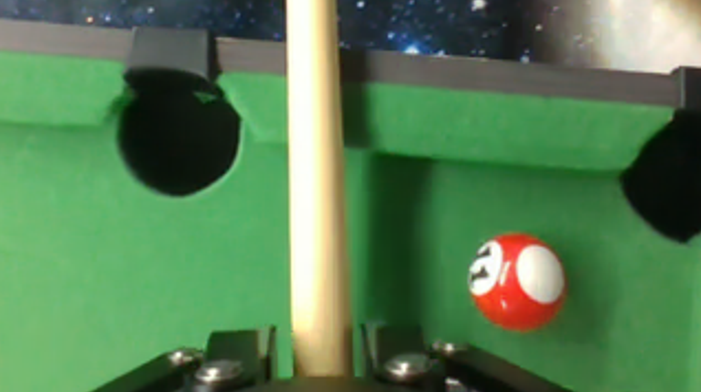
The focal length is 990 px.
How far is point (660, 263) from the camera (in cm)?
27.5
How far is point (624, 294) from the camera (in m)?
0.27
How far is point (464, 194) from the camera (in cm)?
27.8
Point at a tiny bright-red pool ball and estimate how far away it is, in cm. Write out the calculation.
Position in the image: (514, 274)
Edge pixels: (470, 282), (565, 282)
Span in pixels = 565 - 470 = 95 px
Actual span ≈ 2.4 cm
Distance from the camera = focal length * actual span / span in pixels = 990 * 2.4 / 95 = 25.0 cm
